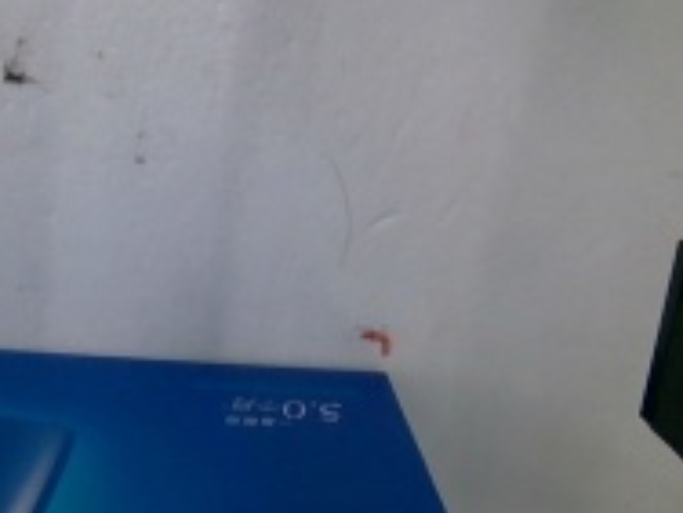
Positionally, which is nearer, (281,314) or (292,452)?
(292,452)

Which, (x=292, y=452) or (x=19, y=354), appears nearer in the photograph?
(x=292, y=452)

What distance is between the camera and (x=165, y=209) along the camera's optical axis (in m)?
0.230

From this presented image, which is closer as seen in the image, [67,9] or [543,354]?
[67,9]

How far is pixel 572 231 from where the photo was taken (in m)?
0.253

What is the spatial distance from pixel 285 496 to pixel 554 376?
0.384 feet

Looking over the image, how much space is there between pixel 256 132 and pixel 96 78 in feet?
0.158

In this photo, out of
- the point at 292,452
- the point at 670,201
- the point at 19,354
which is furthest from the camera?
the point at 670,201

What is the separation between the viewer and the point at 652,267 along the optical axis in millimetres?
261

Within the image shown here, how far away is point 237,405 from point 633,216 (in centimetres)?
13.2

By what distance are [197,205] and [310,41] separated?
5.7 centimetres

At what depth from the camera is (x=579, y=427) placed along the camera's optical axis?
274 mm

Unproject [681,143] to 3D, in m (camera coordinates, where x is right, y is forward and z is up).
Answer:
(0.097, 0.250, 0.033)

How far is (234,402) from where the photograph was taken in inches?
8.76

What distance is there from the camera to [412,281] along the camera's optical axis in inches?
9.81

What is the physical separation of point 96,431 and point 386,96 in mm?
123

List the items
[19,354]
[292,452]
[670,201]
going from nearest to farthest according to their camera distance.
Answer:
[292,452] → [19,354] → [670,201]

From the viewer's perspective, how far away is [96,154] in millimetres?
222

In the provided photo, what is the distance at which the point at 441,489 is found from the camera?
0.273 metres

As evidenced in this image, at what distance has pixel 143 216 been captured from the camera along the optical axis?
0.753 ft

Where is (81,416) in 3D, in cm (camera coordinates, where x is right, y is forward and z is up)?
(-6.9, 20.2, -4.3)

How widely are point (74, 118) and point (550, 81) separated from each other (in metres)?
0.136

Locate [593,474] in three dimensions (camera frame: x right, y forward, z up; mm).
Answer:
(82, 281, -73)
